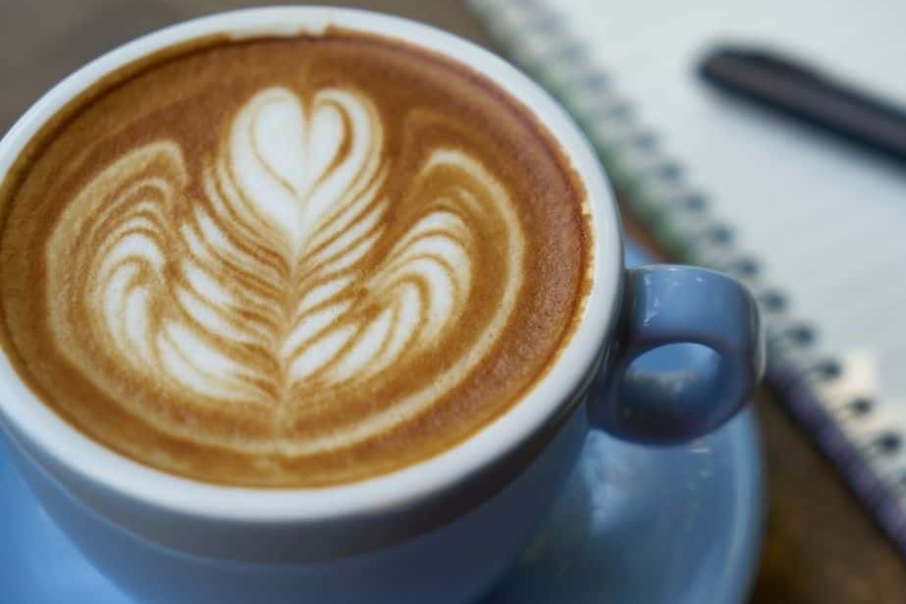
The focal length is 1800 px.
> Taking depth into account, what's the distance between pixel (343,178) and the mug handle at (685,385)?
6.1 cm.
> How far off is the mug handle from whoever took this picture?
27.8 cm.
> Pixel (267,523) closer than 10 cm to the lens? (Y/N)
N.
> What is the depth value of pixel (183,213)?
26.1 cm.
